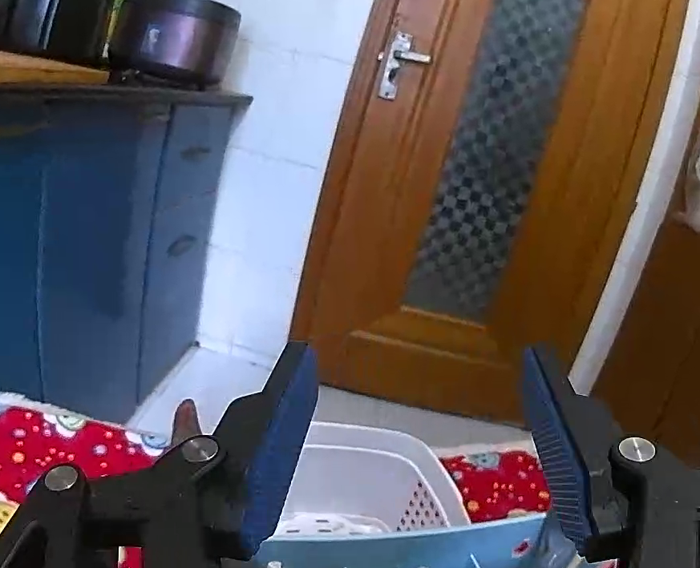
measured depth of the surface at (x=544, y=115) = 1196 millimeters
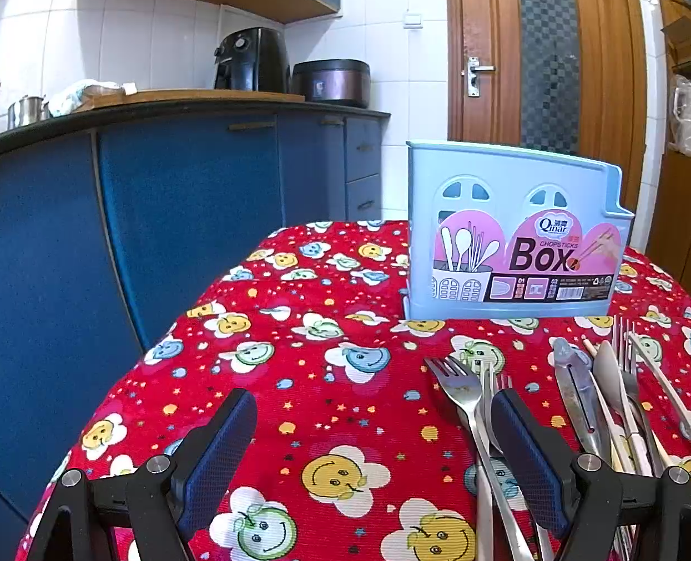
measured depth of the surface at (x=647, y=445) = 115 millimeters
